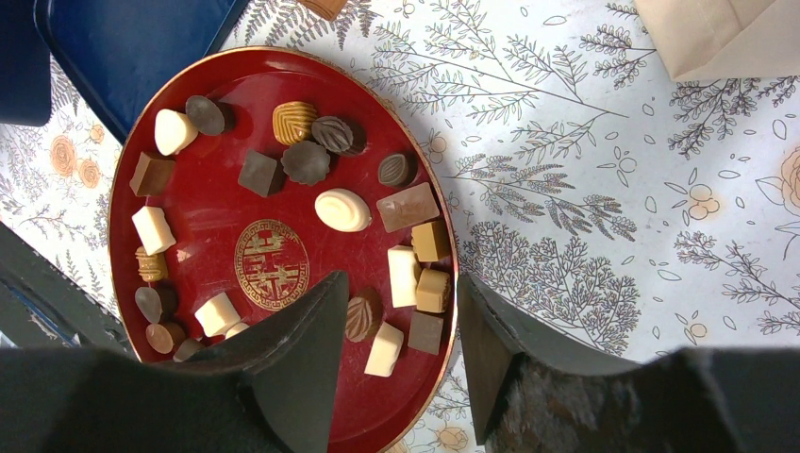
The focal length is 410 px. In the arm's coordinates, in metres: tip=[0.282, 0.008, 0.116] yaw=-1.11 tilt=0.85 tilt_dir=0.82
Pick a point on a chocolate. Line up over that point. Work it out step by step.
Chocolate: at (407, 208)
Going straight down, the gripper lands at: (461, 248)
Offset right in the picture ≈ -0.034 m
Offset up in the picture ≈ 0.024 m
Picture right, in the arm's axes = (cos(yaw), sin(yaw)) = (cos(-1.11), sin(-1.11)) = (0.445, -0.896)
Picture up, in the arm's axes = (-sin(yaw), cos(yaw)) = (0.896, 0.445)
Move = offset right · picture right + offset up · picture up = -0.034 · (0.445, -0.896) + 0.024 · (0.896, 0.445) = (0.006, 0.041) m
New position = tip + move = (0.282, 0.008) + (0.006, 0.041) = (0.288, 0.049) m
Length of the move = √(0.006² + 0.041²) = 0.041 m
Lined up to begin with (within 0.02 m)? 0.041 ≥ 0.02, so no
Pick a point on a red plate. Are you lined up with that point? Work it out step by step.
Red plate: at (257, 77)
Going straight down, the gripper lands at: (461, 248)
Offset right in the picture ≈ -0.154 m
Offset up in the picture ≈ 0.114 m
Picture right, in the arm's axes = (cos(yaw), sin(yaw)) = (cos(-1.11), sin(-1.11)) = (0.445, -0.896)
Picture up, in the arm's axes = (-sin(yaw), cos(yaw)) = (0.896, 0.445)
Move = offset right · picture right + offset up · picture up = -0.154 · (0.445, -0.896) + 0.114 · (0.896, 0.445) = (0.034, 0.189) m
New position = tip + move = (0.282, 0.008) + (0.034, 0.189) = (0.316, 0.197) m
Length of the move = √(0.034² + 0.189²) = 0.192 m
Lined up (within 0.02 m)? 0.192 ≥ 0.02, so no
